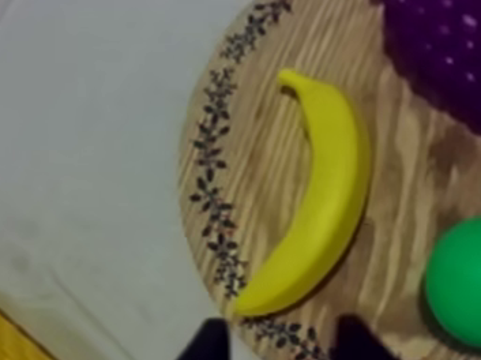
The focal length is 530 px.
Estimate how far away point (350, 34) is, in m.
0.345
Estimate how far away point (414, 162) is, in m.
0.316
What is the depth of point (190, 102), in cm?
36.3
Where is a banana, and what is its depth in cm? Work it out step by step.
Pixel: (318, 194)
Opposite edges: (288, 309), (332, 87)
Apparent size = sqrt((332 - 288)^2 + (309 - 87)^2) = 226 px
Real size ≈ 13.6 cm
Depth = focal length * real size / apparent size = 530 * 13.6 / 226 = 31.9 cm
